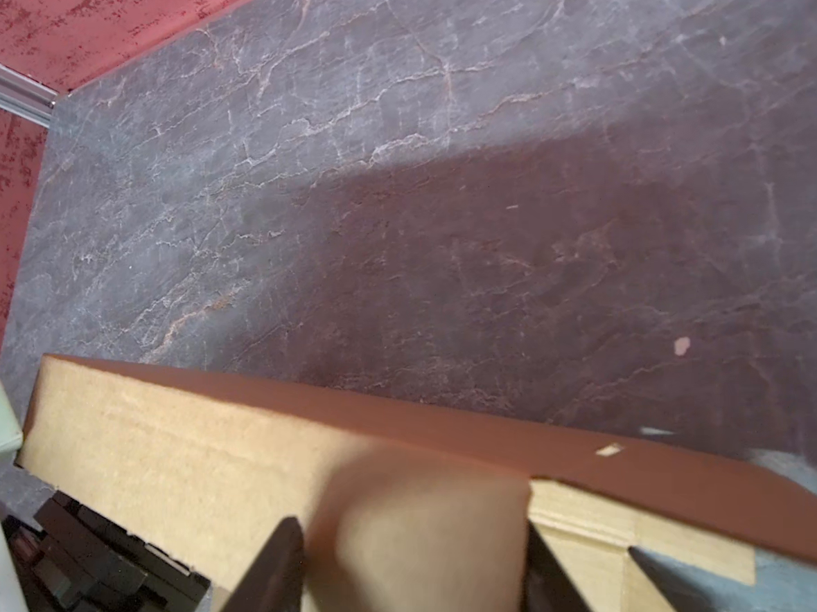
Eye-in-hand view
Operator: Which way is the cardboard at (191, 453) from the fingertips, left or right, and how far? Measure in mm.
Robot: 51 left
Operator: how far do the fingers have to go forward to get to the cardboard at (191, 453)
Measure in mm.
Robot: 26
